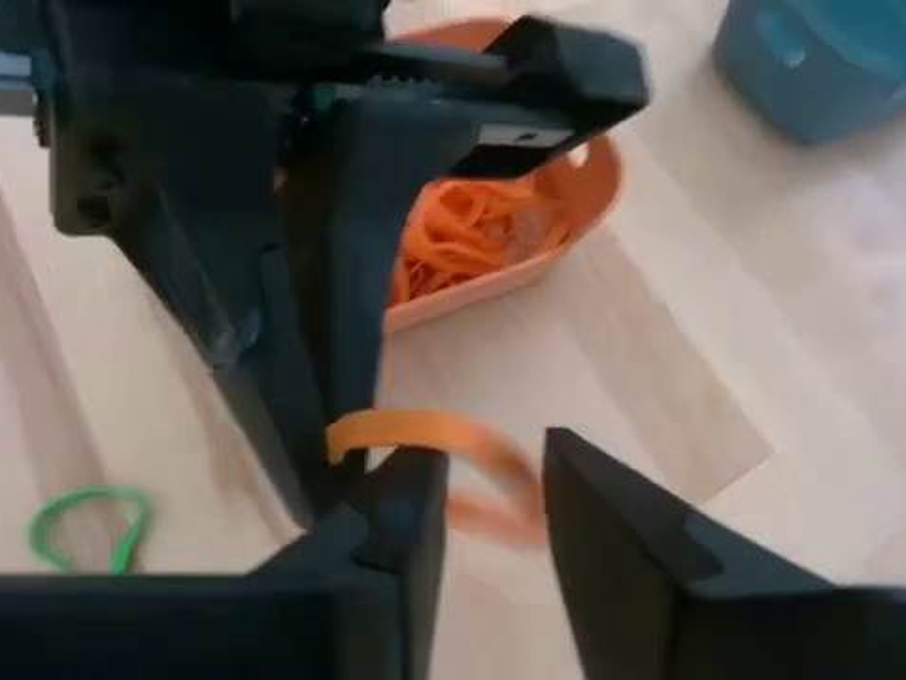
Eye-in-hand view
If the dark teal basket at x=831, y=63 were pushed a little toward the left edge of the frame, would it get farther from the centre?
No.
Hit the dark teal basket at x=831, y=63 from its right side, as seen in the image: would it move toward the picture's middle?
Yes.
